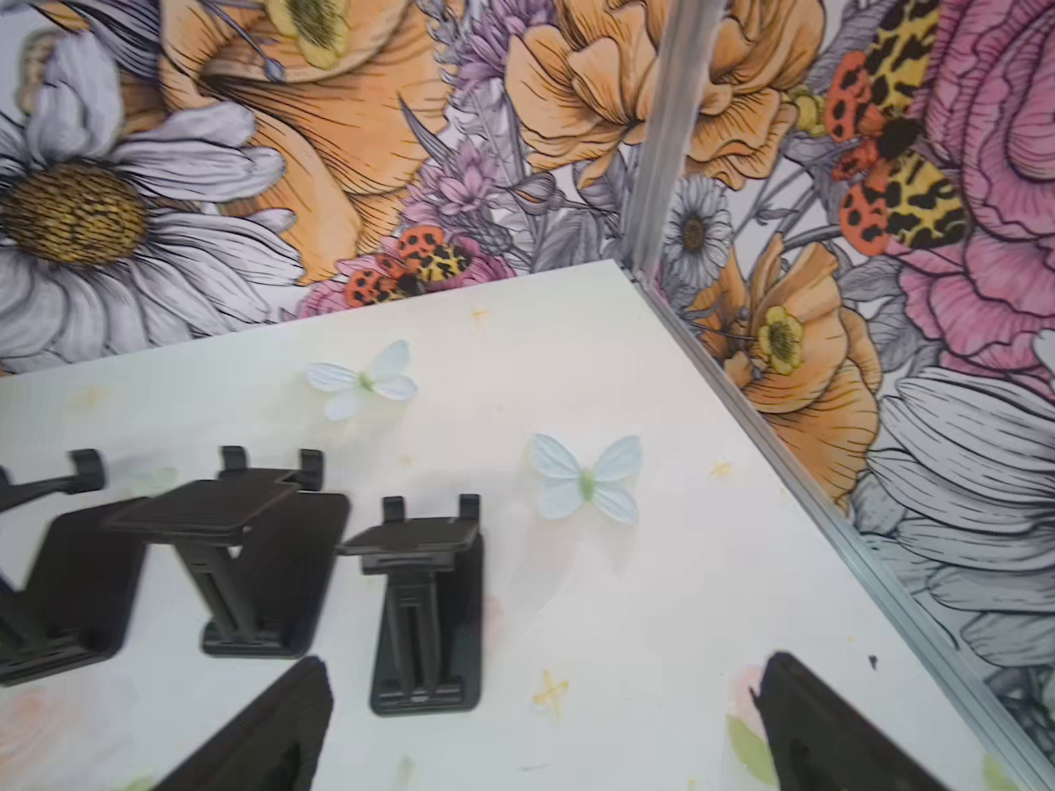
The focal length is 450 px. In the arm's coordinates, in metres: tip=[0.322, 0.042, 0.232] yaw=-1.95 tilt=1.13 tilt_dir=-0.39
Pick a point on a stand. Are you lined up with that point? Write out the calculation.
Stand: pixel (430, 553)
Where the gripper would land if it went straight down: (533, 749)
Offset right in the picture ≈ -0.058 m
Offset up in the picture ≈ 0.074 m
Picture right, in the arm's axes = (cos(yaw), sin(yaw)) = (cos(-1.95), sin(-1.95)) = (-0.370, -0.929)
Picture up, in the arm's axes = (-sin(yaw), cos(yaw)) = (0.929, -0.370)
Move = offset right × picture right + offset up × picture up = -0.058 × (-0.370, -0.929) + 0.074 × (0.929, -0.370) = (0.090, 0.027) m
Target = tip + move = (0.322, 0.042) + (0.090, 0.027) = (0.412, 0.069) m
Length of the move = √(0.090² + 0.027²) = 0.094 m
Lined up (within 0.02 m)? 0.094 ≥ 0.02, so no
